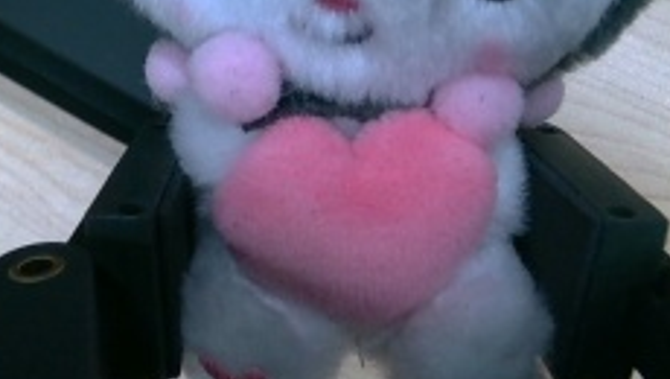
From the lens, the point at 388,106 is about 8 centimeters away.
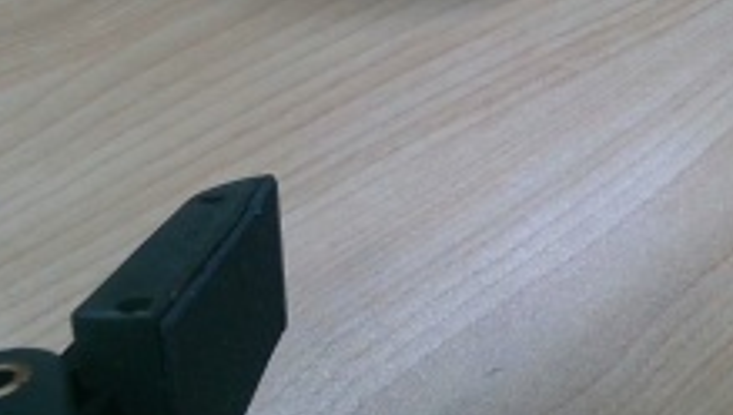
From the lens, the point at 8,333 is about 15 centimeters away.
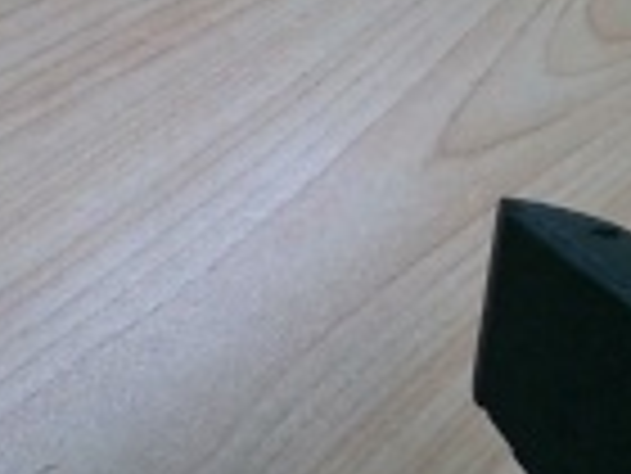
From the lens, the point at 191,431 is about 13 centimeters away.
